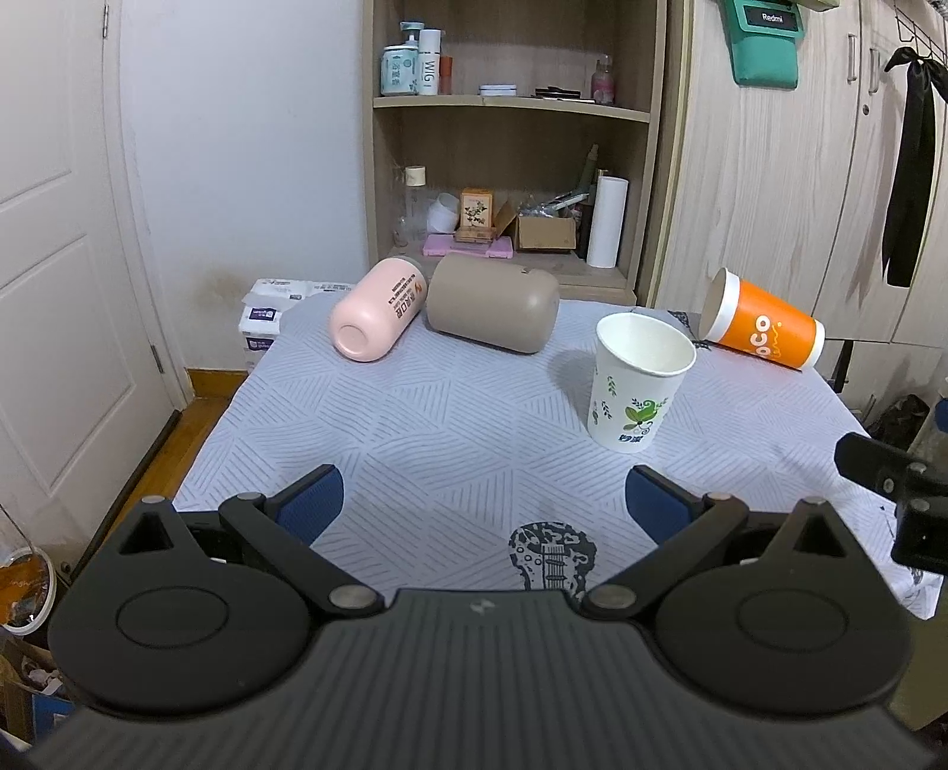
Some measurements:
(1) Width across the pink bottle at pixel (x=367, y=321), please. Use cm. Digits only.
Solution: 5.7
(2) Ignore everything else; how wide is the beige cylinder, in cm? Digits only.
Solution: 7.5
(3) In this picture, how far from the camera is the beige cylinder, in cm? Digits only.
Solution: 37.0
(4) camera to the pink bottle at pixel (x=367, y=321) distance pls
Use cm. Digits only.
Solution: 35.1
